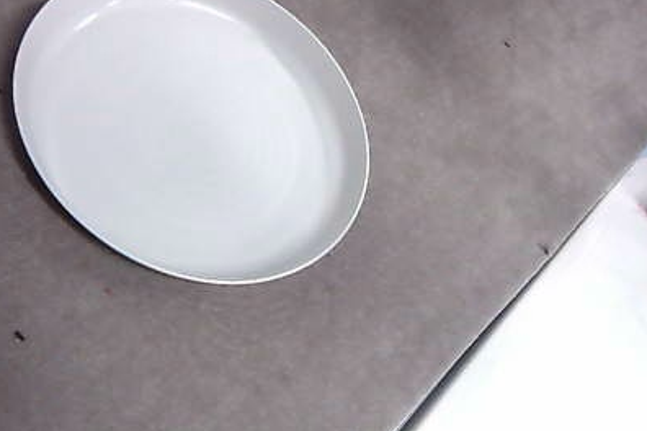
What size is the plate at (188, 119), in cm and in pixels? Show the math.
Actual size ~ 18.6 cm
Edges: (41, 11), (342, 236)
Apparent size = sqrt((342 - 41)**2 + (236 - 11)**2) = 376 px
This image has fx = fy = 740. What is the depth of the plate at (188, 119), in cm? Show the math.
Depth = focal length * actual size / apparent size = 740 * 18.6 / 376 = 36.6 cm
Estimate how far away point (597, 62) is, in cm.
58.2
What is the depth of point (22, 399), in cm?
31.5
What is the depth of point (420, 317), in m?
0.422
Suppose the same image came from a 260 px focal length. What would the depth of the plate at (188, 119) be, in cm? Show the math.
Depth = focal length * actual size / apparent size = 260 * 18.6 / 376 = 12.9 cm
